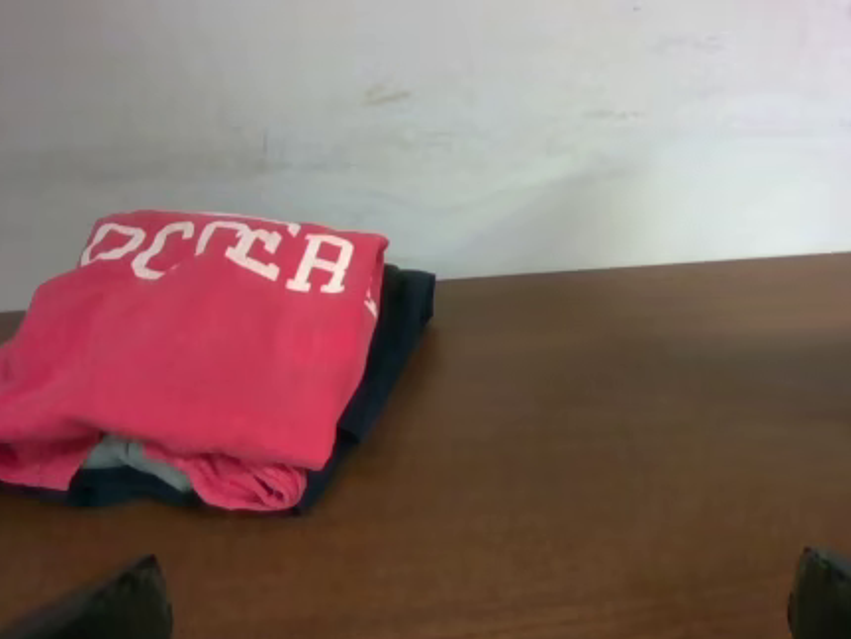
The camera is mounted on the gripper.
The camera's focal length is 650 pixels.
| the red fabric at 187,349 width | 19.7 cm |
